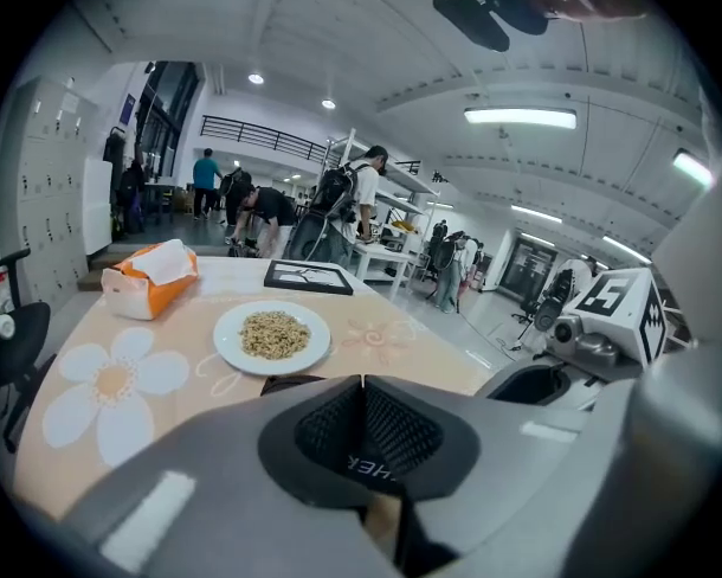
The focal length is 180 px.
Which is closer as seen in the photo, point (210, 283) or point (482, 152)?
point (210, 283)

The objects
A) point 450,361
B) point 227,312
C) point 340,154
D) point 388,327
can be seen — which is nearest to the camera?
point 227,312

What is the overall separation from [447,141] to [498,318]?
11.894ft

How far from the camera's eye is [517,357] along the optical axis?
2.064 metres

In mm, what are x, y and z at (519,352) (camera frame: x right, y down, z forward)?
(2476, 999, 2182)

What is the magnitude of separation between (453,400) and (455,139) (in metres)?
3.762

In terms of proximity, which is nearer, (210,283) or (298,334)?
(298,334)

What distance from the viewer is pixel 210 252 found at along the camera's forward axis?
1.785m

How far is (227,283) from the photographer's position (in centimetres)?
31.0

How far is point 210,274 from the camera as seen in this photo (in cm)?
31.9

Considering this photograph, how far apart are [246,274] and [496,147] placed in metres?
3.709

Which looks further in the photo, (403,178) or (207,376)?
(403,178)

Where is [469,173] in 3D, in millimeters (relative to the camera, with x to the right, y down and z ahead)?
(2297, -2455, 3064)

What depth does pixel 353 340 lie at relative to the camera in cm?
27.2

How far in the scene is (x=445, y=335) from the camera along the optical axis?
2.156 metres

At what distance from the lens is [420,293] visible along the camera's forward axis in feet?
11.278

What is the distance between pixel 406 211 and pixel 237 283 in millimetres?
3368

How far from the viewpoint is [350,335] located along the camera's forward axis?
0.927ft

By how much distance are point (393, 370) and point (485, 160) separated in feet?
13.277

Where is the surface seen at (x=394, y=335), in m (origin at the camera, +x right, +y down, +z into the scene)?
(0.061, 0.085, 0.315)

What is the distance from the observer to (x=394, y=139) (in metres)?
2.866

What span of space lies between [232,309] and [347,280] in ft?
1.086

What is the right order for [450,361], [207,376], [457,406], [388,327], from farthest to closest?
1. [388,327]
2. [450,361]
3. [207,376]
4. [457,406]
